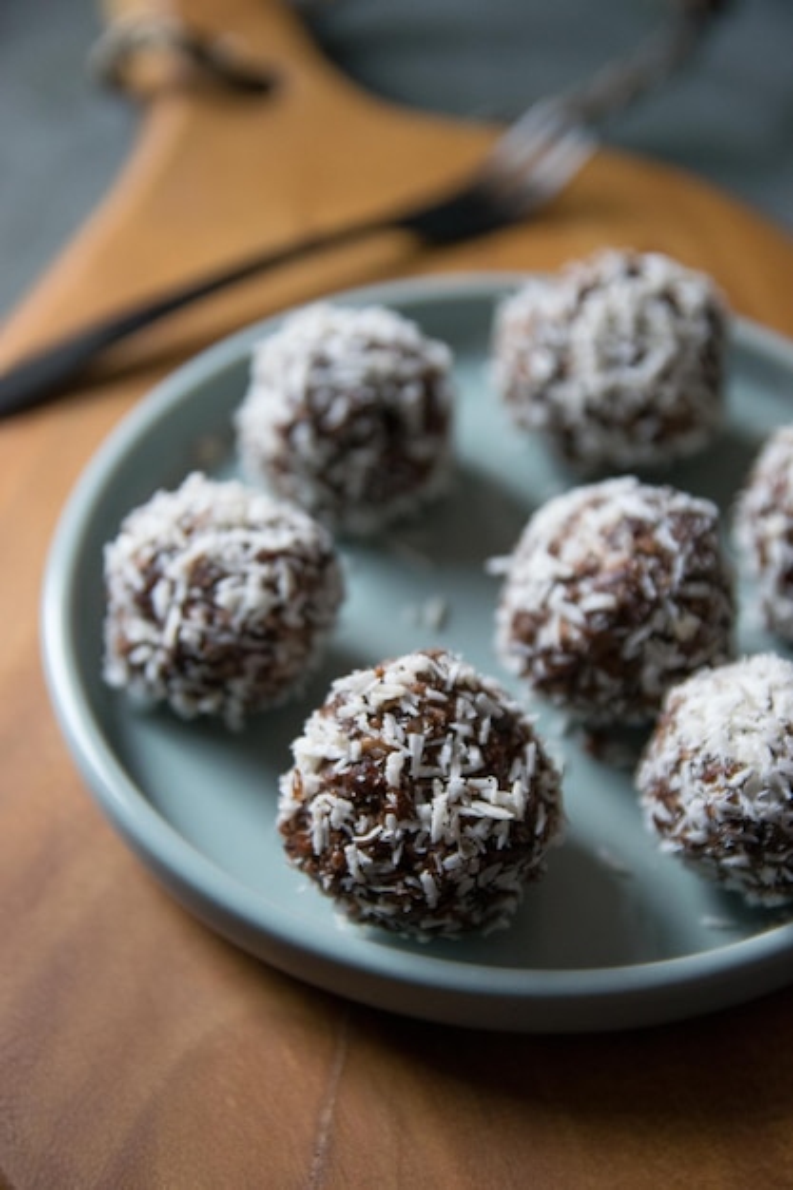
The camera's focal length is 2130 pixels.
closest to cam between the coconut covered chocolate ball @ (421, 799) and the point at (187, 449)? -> The coconut covered chocolate ball @ (421, 799).
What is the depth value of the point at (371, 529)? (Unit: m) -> 0.331 meters.
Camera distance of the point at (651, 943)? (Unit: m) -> 0.276 meters.
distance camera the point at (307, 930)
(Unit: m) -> 0.266 meters.
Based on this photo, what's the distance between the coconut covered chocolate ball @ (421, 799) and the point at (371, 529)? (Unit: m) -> 0.079 meters.
